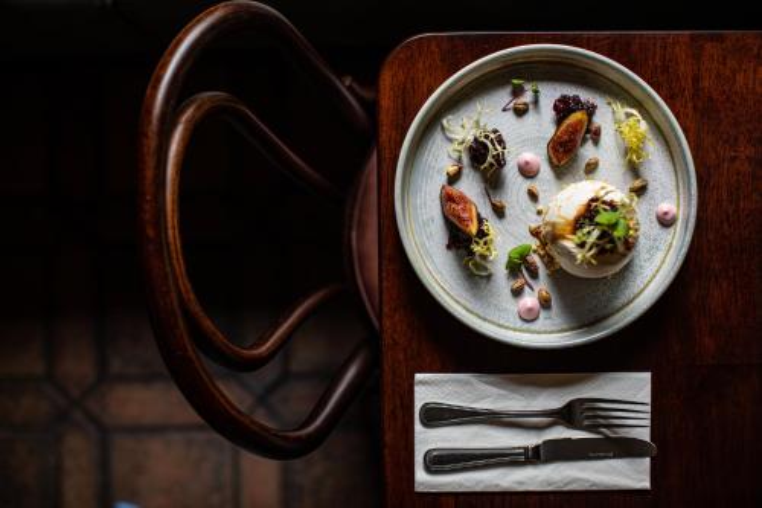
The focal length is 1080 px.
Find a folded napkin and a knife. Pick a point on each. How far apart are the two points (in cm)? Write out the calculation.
Folded napkin: at (528, 430), depth ≈ 96.1 cm
Knife: at (540, 453), depth ≈ 95.5 cm
Offset across the image ≈ 2.2 cm
Depth offset = 96.1 − 95.5 = 0.6 cm
Straight-line distance = √(offset across the image² + depth offset²) = √(2.2² + 0.6²) = 2.3 cm
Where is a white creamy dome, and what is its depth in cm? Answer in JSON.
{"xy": [566, 228], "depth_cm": 92.2}
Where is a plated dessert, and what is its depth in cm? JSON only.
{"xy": [544, 196], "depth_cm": 95.5}
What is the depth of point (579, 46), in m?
0.949
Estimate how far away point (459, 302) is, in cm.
95.1
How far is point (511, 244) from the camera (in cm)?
95.4
